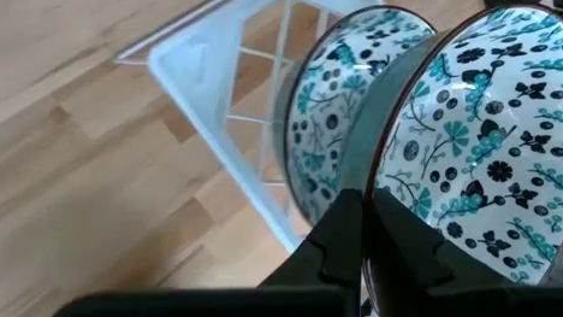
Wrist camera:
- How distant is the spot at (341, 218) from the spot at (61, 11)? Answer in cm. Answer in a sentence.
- Going straight from the spot at (61, 11) to the spot at (341, 218) covers 28.8 cm.
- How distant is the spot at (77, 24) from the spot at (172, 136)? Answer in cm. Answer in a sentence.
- Going straight from the spot at (172, 136) to the spot at (77, 24) covers 10.8 cm.
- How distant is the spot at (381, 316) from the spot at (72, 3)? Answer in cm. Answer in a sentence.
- Going straight from the spot at (72, 3) to the spot at (381, 316) covers 30.4 cm.
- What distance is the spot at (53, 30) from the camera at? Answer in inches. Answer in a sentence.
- In camera coordinates, the spot at (53, 30) has a depth of 11.3 in.
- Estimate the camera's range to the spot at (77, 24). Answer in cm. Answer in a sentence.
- The estimated depth of the spot at (77, 24) from the camera is 29.4 cm.
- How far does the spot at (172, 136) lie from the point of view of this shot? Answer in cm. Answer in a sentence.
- In this image, the depth of the spot at (172, 136) is roughly 34.5 cm.
